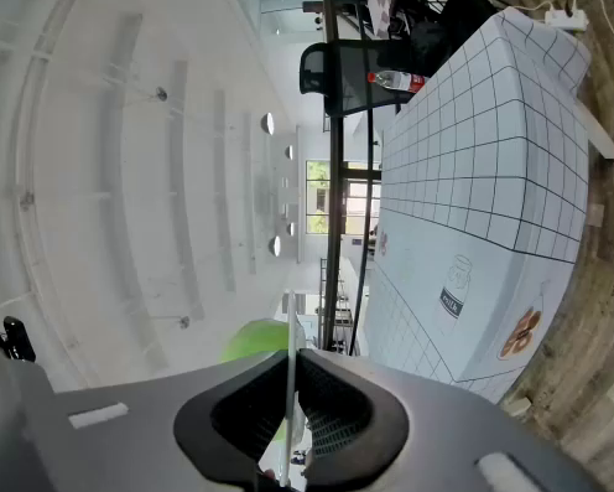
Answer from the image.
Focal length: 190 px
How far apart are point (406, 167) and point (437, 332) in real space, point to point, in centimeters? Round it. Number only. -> 56
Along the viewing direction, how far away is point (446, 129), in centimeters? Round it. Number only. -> 38
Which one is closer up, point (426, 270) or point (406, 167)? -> point (426, 270)
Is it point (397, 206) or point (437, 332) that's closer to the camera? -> point (437, 332)
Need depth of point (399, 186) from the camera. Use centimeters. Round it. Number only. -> 71
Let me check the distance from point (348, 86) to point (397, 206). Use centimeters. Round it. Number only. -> 63
